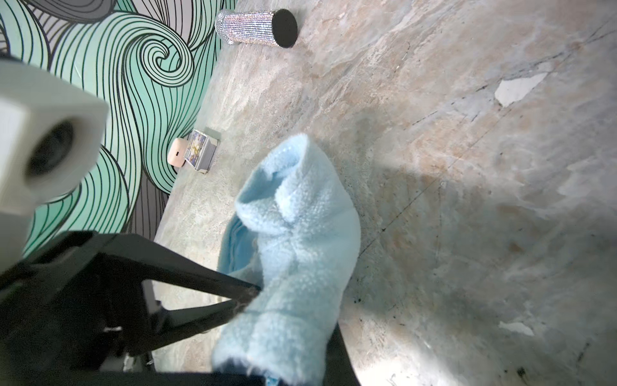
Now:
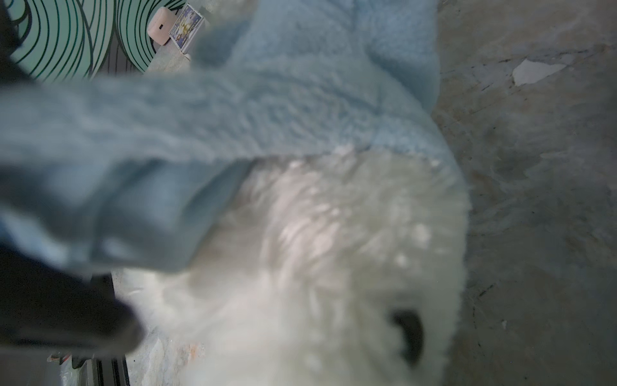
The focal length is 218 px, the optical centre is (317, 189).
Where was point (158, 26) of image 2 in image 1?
[175, 154]
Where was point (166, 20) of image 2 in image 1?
[180, 147]
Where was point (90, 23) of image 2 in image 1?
[124, 171]
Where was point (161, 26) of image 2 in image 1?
[177, 153]
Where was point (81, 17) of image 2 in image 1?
[117, 169]
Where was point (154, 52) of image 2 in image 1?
[176, 174]
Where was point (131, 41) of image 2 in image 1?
[157, 172]
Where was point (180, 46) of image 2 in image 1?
[194, 165]
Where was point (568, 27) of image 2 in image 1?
[530, 40]
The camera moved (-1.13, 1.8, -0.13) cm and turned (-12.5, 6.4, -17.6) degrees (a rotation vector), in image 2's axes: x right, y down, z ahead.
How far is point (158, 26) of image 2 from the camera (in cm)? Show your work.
Match in image 1: (175, 154)
Lens distortion: small, but non-square pixels can throw off triangulation
Estimated depth ~ 39.0 cm
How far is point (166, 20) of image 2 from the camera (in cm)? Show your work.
Match in image 1: (180, 147)
Lens distortion: small, but non-square pixels can throw off triangulation
Estimated depth ~ 38.8 cm
